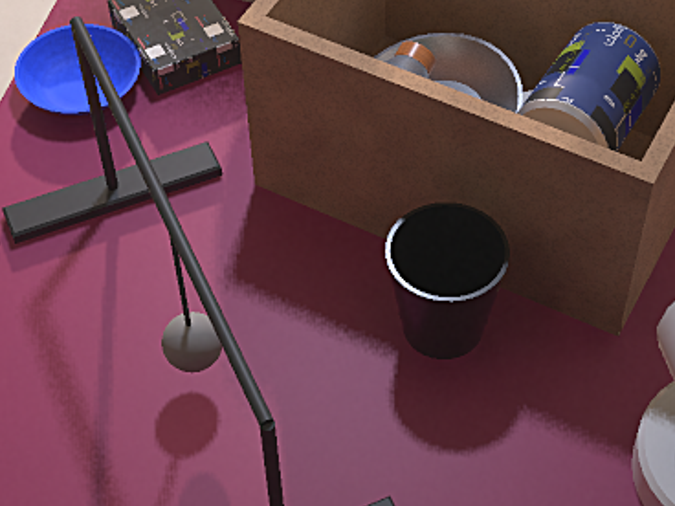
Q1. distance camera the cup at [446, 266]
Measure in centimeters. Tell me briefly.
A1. Its depth is about 104.1 centimeters.

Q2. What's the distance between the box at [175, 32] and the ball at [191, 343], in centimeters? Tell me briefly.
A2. That's roughly 32.7 centimeters.

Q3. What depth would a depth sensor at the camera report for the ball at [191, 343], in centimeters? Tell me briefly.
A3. The depth is 96.5 centimeters.

